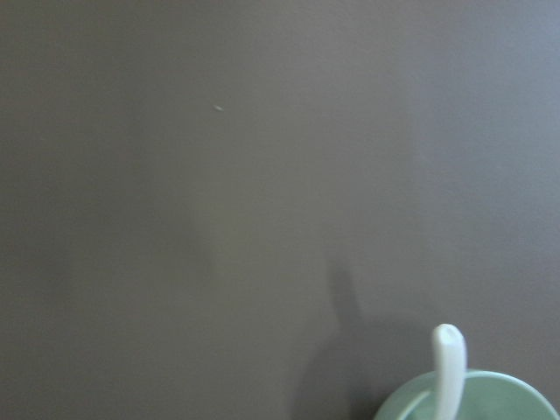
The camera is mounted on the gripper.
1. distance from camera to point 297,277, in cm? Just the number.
27.3
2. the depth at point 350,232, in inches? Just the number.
11.2
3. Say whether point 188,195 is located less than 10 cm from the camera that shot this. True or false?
false
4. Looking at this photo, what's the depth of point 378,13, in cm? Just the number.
30.2
